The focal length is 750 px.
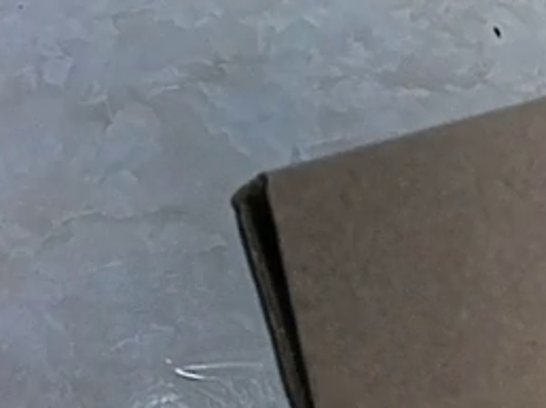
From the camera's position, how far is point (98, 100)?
32.7cm

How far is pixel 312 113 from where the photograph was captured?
331mm

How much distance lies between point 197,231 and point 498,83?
160mm

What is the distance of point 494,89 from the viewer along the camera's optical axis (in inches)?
13.50

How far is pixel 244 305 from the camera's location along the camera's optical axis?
0.288 meters

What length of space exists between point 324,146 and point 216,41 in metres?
0.075

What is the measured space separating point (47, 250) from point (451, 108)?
0.189m

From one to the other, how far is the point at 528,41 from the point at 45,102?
238 millimetres

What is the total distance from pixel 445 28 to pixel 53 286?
0.222m

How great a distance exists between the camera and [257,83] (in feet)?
1.103

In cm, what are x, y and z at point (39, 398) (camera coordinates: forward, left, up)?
(26.5, 8.7, -7.4)

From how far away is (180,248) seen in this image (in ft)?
0.973

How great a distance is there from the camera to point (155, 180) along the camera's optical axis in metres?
0.310

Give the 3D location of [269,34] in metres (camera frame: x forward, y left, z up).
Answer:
(0.349, 0.002, 0.080)

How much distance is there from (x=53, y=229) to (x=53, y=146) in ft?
0.128

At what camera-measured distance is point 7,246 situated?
292 mm

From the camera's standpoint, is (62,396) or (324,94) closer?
(62,396)

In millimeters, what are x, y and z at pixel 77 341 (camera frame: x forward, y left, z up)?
(277, 75, -53)

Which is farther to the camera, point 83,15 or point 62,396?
point 83,15

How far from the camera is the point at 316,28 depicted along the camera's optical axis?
353 mm
